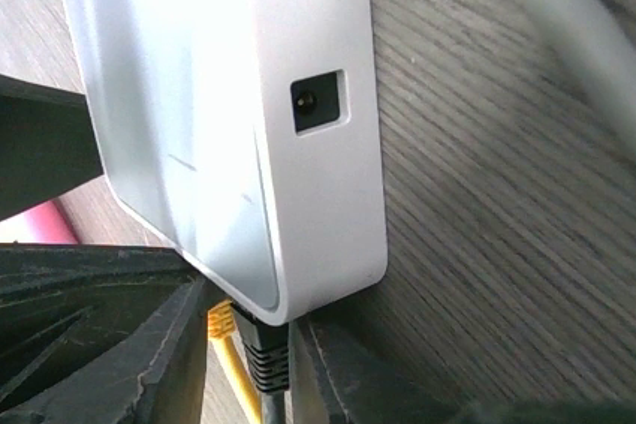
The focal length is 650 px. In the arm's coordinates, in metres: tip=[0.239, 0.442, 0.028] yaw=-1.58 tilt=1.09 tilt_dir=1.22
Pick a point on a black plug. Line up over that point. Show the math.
Black plug: at (262, 354)
Where the gripper would land: (292, 282)
Offset right in the image ≈ 0.013 m (as if seen from straight overhead; perspective puts the point's pixel left of the landing spot)
Offset up in the image ≈ -0.006 m
Image right, in the arm's axes = (cos(yaw), sin(yaw)) = (cos(-1.58), sin(-1.58)) = (-0.009, -1.000)
Image up, in the arm's axes = (-sin(yaw), cos(yaw)) = (1.000, -0.009)
Move = offset right × image right + offset up × image up = 0.013 × (-0.009, -1.000) + (-0.006) × (1.000, -0.009) = (-0.006, -0.013) m
New position = tip + move = (0.239, 0.442) + (-0.006, -0.013) = (0.233, 0.429) m
Length of the move = √((-0.006)² + (-0.013)²) = 0.014 m
Already lined up (within 0.02 m)? 0.014 < 0.02, so yes
